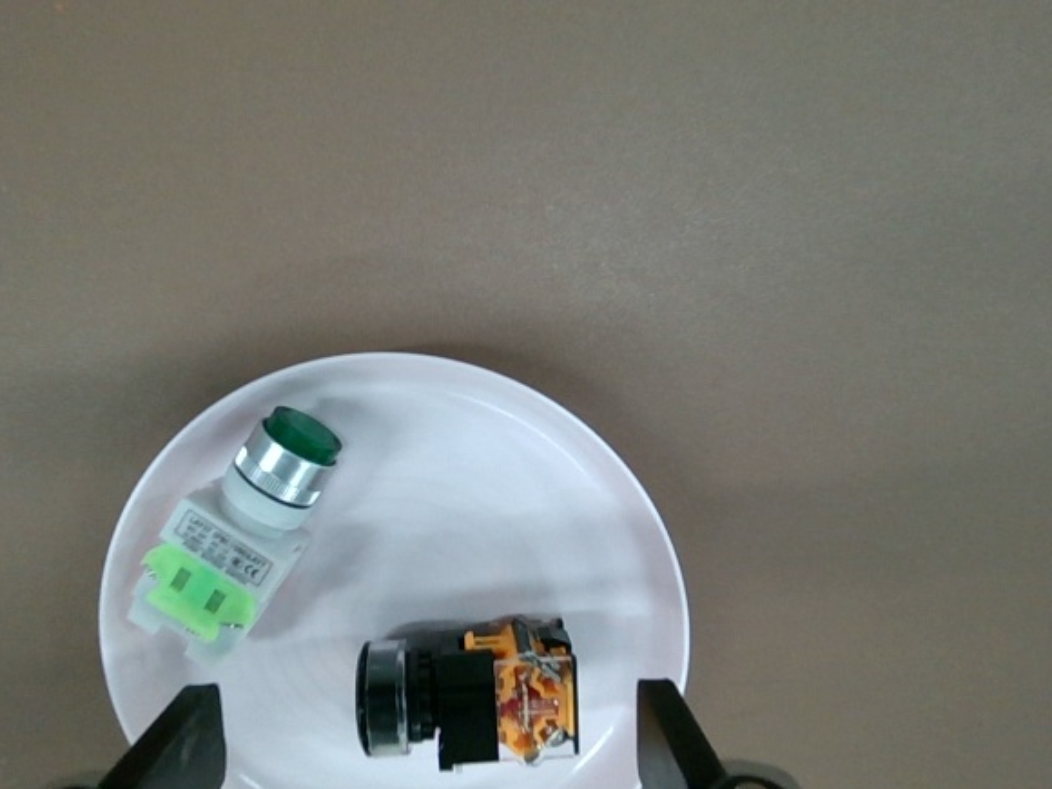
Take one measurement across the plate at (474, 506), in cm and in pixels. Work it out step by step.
Real size ≈ 18.2 cm
Edges: (100, 612), (686, 612)
Apparent size = 686 − 100 = 586 px
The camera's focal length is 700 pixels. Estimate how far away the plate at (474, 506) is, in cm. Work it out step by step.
Distance from the camera = focal length × real size ÷ apparent size = 700 × 18.2 ÷ 586 = 21.7 cm
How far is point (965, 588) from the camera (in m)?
0.231
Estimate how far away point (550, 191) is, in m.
0.212
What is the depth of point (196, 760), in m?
0.135
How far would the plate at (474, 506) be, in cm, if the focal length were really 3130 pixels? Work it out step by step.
Distance from the camera = focal length × real size ÷ apparent size = 3130 × 18.2 ÷ 586 = 97.2 cm
